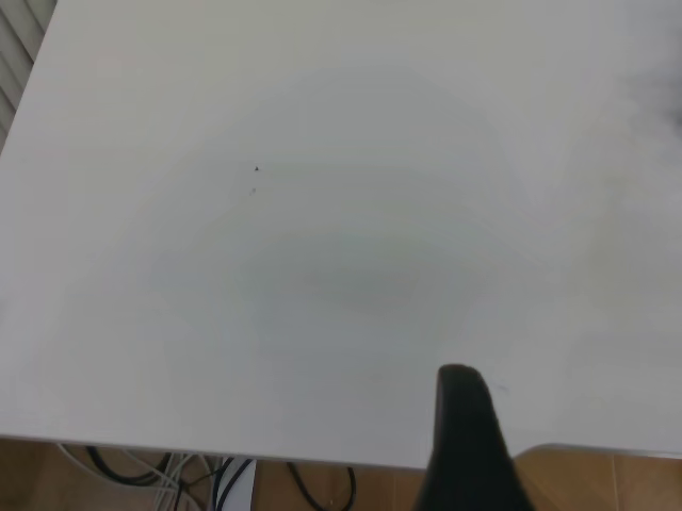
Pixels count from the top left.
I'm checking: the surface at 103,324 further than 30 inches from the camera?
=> Nope.
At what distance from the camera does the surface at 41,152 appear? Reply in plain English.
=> It's about 21.8 inches away.
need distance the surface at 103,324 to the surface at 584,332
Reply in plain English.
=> Looks like 14.0 inches.
